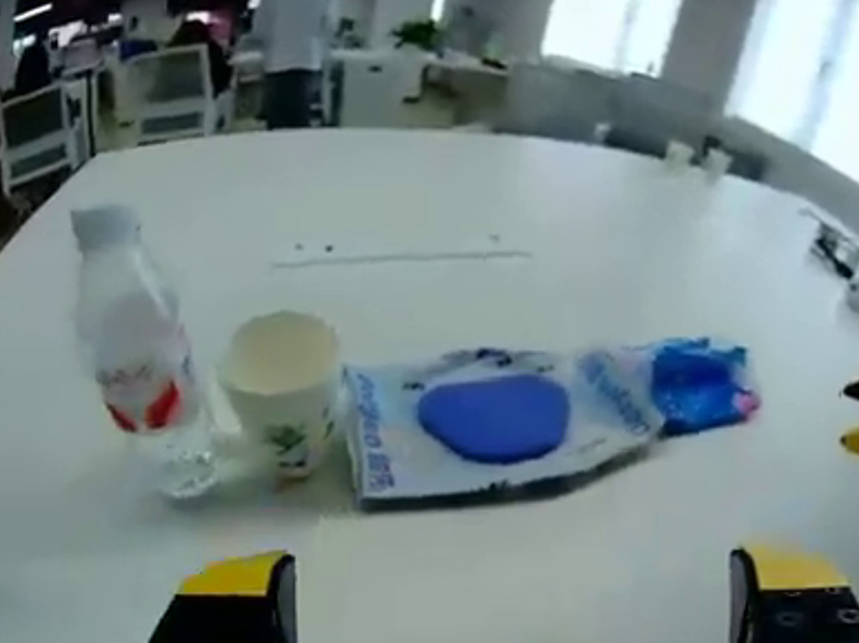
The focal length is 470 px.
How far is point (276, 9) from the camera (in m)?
1.77
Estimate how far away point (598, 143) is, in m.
2.02
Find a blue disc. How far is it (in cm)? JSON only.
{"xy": [491, 417], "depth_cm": 31.5}
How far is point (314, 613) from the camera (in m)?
0.20
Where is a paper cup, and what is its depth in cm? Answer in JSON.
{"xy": [283, 389], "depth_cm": 22.1}
